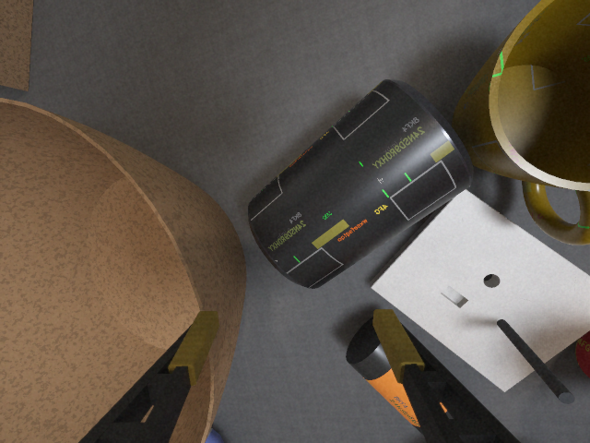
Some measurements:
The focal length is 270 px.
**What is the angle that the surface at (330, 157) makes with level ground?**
33 deg

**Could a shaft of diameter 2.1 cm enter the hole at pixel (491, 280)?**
no

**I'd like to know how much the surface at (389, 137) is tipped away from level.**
13 deg

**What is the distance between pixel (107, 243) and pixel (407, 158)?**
28.3 cm

